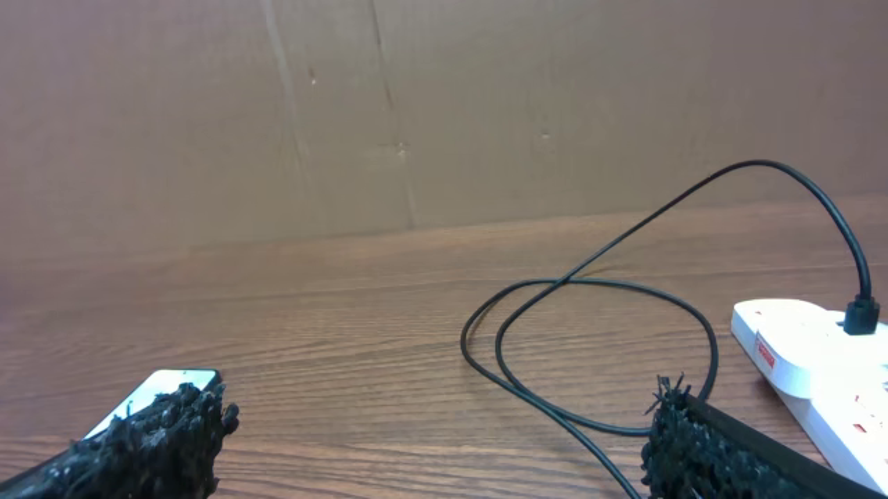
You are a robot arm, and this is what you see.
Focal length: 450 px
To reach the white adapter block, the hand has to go right.
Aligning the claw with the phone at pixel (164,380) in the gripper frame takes 255 mm left and 211 mm down.
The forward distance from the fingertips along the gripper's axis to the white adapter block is 135 mm.
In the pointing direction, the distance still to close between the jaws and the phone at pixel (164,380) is 249 mm.
